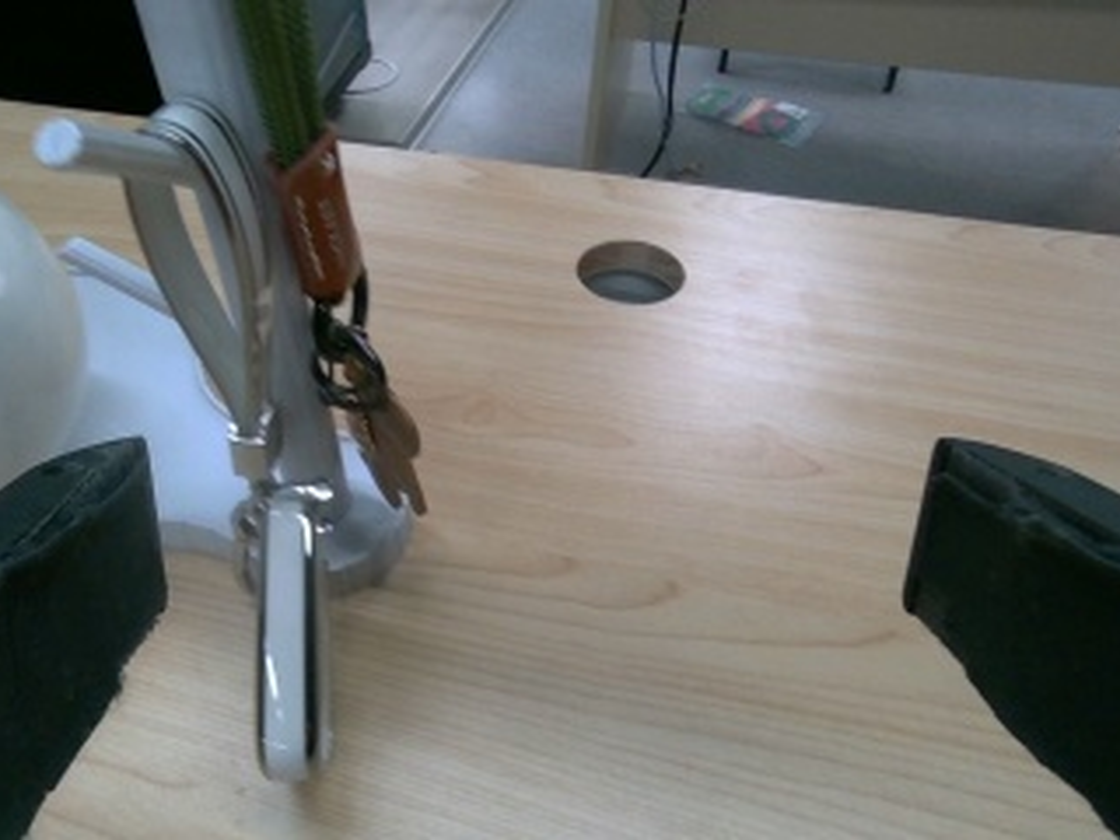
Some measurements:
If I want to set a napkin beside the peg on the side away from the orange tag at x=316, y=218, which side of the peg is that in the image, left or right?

left

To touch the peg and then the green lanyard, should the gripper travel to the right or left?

right

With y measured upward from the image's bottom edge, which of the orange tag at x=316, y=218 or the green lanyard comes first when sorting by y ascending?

the orange tag

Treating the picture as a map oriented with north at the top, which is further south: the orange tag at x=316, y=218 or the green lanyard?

the orange tag

